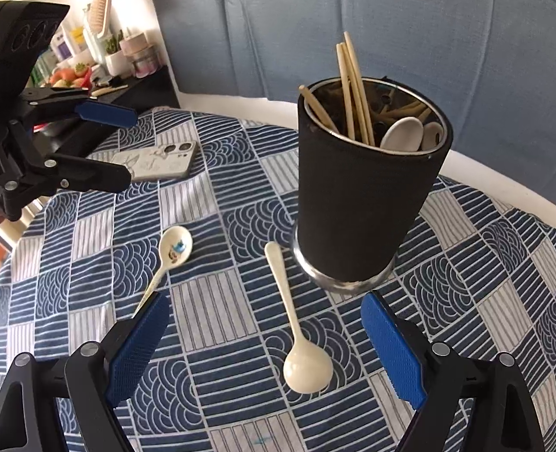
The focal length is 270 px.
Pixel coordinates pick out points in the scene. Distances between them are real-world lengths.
> How far is the spot at pixel 237,331 away from the spot at pixel 49,128?
about 494 mm
> How far is the spot at pixel 76,183 away from the spot at pixel 315,375?
about 219 mm
> How far is the spot at pixel 98,167 away from the spot at pixel 230,119?
about 344 mm
> Depth reading at the spot at pixel 315,375?
about 195 mm
> From where this photo was taken, how far away is the spot at pixel 49,128?
about 337 mm
> I need the depth offset of the spot at pixel 474,256 relative to the spot at pixel 76,183, please.
about 146 mm
> What's the distance to the spot at pixel 230,119 from the camera position?
about 429 mm
> So how far away from us is the spot at pixel 237,331 in this picture?
about 231 mm
